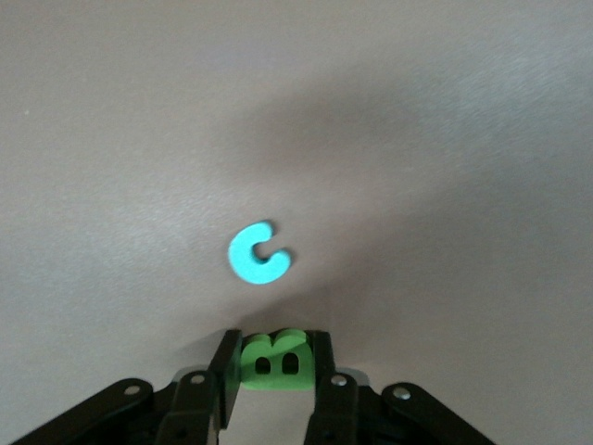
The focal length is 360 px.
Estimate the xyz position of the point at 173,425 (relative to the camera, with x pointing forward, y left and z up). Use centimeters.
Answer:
(9.2, 3.2, -5.1)

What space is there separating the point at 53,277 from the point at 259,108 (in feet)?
0.379

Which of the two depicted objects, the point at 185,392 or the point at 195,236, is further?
the point at 195,236

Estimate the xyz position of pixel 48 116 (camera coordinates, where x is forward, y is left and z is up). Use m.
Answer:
(0.146, 0.103, 0.045)

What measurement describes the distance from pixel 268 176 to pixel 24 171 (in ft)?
0.335

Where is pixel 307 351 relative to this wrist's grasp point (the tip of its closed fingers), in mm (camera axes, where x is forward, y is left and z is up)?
(-15, -14, 10)

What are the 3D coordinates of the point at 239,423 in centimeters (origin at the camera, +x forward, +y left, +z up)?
(16.4, 2.8, -9.1)

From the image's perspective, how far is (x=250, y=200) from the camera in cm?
15.0

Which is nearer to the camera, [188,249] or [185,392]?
[185,392]

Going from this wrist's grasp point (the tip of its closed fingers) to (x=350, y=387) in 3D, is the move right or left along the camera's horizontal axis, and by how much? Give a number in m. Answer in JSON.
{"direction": "right", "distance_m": 0.027}

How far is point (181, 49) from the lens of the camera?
0.142 metres

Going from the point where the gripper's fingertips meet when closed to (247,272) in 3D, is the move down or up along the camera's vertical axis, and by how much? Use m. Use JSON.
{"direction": "up", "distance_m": 0.044}

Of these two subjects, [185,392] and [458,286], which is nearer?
[185,392]

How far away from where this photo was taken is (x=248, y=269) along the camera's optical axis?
0.483 ft

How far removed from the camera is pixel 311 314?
157 millimetres

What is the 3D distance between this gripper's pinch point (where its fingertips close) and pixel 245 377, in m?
0.020

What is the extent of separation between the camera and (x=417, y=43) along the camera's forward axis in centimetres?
14.1

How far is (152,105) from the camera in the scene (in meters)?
0.145

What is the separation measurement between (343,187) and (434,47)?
66 millimetres

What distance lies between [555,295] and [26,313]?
0.762ft

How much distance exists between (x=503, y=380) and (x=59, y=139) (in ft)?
0.717

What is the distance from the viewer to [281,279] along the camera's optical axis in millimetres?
155

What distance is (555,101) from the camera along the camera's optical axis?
14.4cm

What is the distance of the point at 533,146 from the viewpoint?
0.147m

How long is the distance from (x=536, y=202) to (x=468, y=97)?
5.3 centimetres
